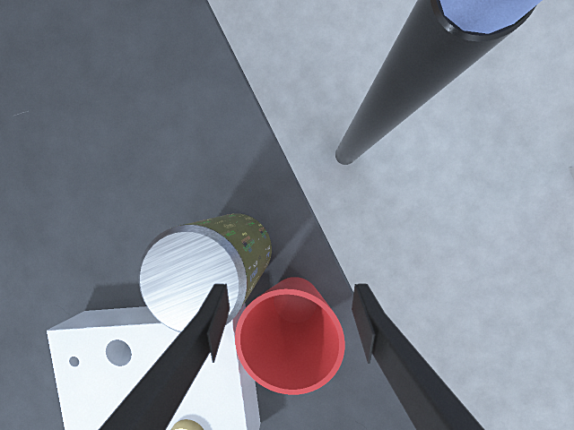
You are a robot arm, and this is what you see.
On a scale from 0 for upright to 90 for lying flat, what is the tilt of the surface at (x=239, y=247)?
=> 1°
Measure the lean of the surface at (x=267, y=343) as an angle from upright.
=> 12°
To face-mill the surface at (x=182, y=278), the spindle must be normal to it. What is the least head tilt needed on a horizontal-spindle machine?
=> 90°
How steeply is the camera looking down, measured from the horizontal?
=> 83°
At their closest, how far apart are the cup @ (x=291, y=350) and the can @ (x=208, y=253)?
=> 0.4 centimeters
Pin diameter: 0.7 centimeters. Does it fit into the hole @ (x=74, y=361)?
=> Yes
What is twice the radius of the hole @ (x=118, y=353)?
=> 2.7 centimeters
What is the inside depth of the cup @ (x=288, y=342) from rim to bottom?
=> 7.3 centimeters
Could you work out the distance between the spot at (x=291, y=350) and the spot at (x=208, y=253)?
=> 13.5 centimeters
